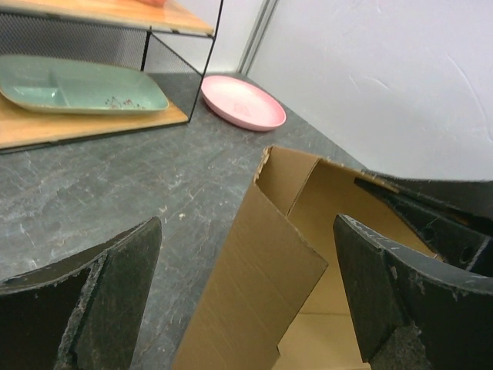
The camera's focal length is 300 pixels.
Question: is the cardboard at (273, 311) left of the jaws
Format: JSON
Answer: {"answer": false}

